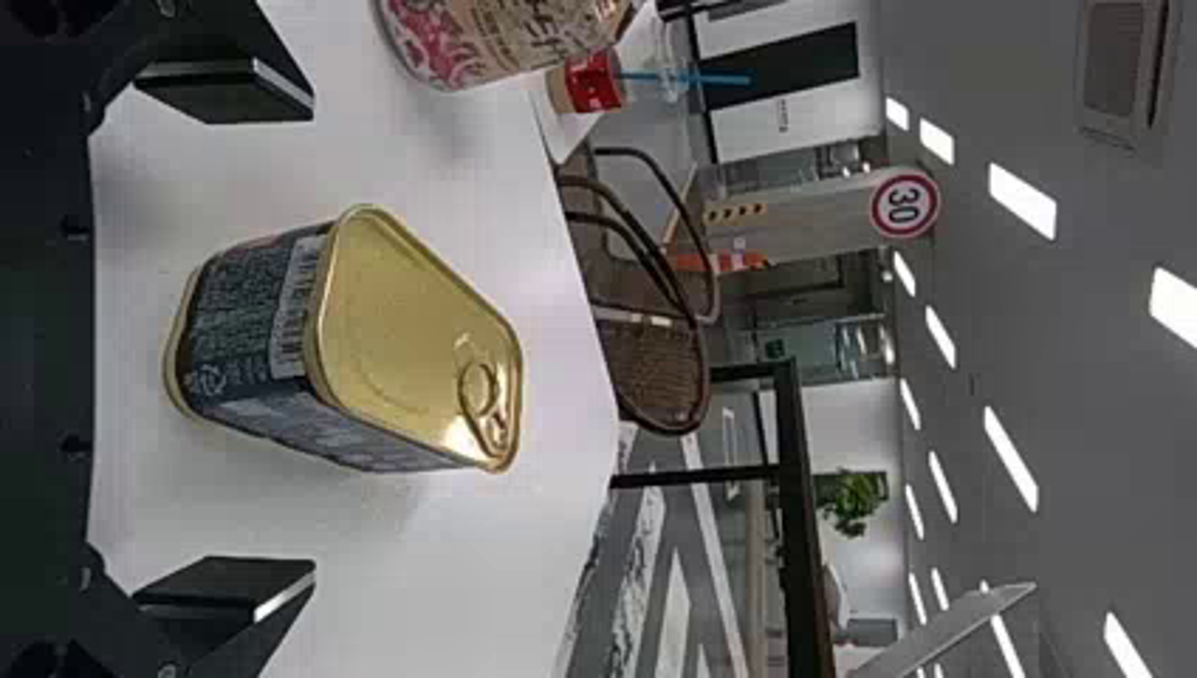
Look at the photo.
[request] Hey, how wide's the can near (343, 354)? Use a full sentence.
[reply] For the can near (343, 354), the width is 2.8in.
